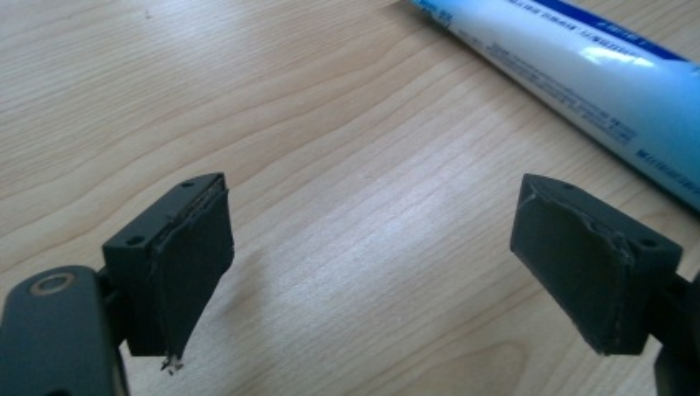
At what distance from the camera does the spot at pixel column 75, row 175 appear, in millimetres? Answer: 132mm
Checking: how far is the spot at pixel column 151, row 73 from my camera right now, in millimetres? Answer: 158mm
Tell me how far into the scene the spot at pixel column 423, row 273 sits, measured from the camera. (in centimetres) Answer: 12.1cm
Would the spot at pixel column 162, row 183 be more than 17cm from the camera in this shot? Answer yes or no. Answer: no
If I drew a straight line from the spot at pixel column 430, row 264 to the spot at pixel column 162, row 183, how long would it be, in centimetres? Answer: 10.1cm
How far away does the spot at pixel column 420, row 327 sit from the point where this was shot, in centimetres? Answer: 11.3cm
